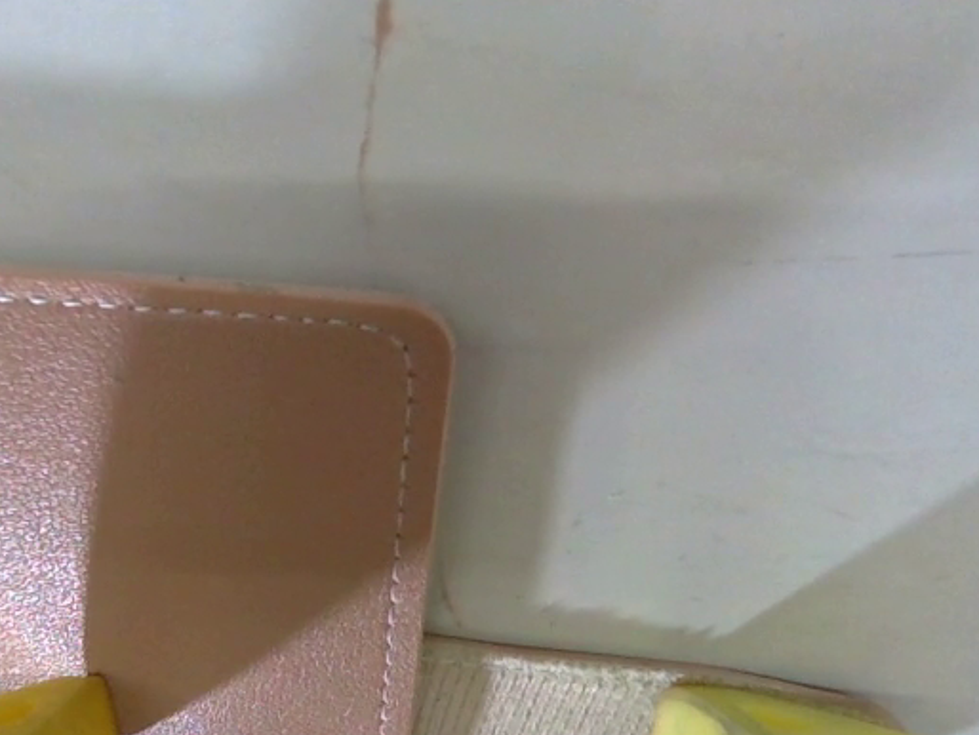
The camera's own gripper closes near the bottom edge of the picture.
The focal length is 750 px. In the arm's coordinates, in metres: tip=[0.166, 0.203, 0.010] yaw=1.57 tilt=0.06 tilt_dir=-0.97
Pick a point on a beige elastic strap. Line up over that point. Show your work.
Beige elastic strap: pixel (539, 715)
Spot straight below the gripper: (393, 715)
Gap right in the picture ≈ 0.018 m
Gap up in the picture ≈ 0.003 m
Picture right, in the arm's axes = (cos(yaw), sin(yaw)) = (cos(1.57), sin(1.57)) = (0.001, 1.000)
Picture up, in the arm's axes = (-sin(yaw), cos(yaw)) = (-1.000, 0.001)
Move = gap right × picture right + gap up × picture up = 0.018 × (0.001, 1.000) + 0.003 × (-1.000, 0.001) = (-0.003, 0.018) m
Target = tip + move = (0.166, 0.203) + (-0.003, 0.018) = (0.163, 0.221) m
Distance to move = √((-0.003)² + 0.018²) = 0.018 m
Lined up to begin with (within 0.02 m)? 0.018 < 0.02, so yes
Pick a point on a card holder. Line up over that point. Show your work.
Card holder: pixel (159, 486)
Spot straight below the gripper: (393, 715)
Gap right in the picture ≈ -0.024 m
Gap up in the picture ≈ 0.035 m
Picture right, in the arm's axes = (cos(yaw), sin(yaw)) = (cos(1.57), sin(1.57)) = (0.001, 1.000)
Picture up, in the arm's axes = (-sin(yaw), cos(yaw)) = (-1.000, 0.001)
Move = gap right × picture right + gap up × picture up = -0.024 × (0.001, 1.000) + 0.035 × (-1.000, 0.001) = (-0.035, -0.024) m
Target = tip + move = (0.166, 0.203) + (-0.035, -0.024) = (0.131, 0.179) m
Distance to move = √((-0.035)² + (-0.024)²) = 0.042 m
Lined up to begin with (within 0.02 m)? 0.042 ≥ 0.02, so no
